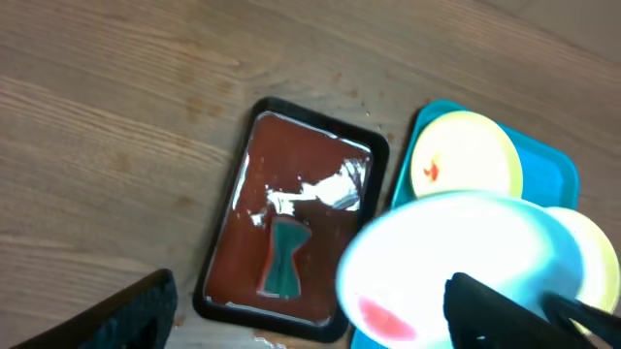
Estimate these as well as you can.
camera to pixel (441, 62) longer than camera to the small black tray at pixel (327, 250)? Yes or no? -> yes
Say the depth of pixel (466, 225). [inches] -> about 9.6 in
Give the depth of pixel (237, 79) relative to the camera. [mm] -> about 419 mm
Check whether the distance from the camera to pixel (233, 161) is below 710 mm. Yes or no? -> yes
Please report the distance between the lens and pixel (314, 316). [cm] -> about 40.8 cm
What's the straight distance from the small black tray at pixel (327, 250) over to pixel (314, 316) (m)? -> about 0.086 m
